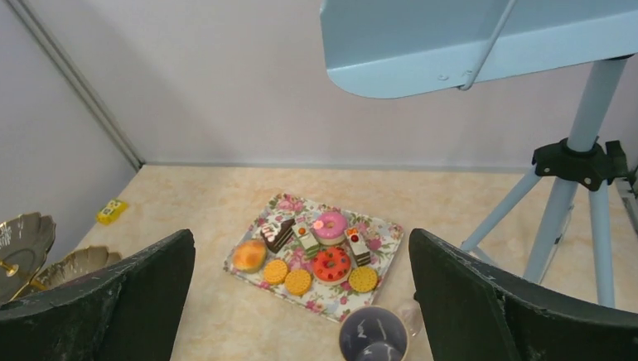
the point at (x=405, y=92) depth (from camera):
7.0 in.
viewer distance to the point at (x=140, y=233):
32.0 in.
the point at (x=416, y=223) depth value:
26.5 in.
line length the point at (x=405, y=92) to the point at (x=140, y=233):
31.4 in.
